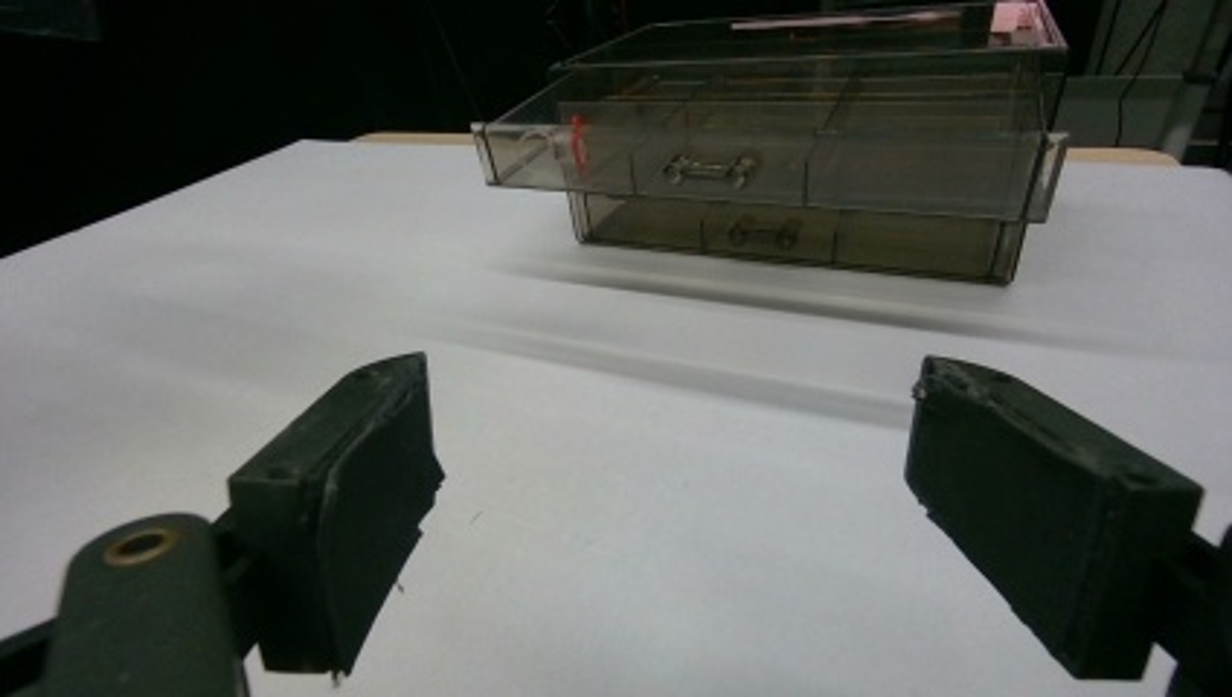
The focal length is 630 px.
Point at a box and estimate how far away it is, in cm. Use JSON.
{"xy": [815, 137], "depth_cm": 22.6}
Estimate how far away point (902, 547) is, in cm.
18.9
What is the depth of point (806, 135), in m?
0.23
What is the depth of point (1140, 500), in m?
0.06
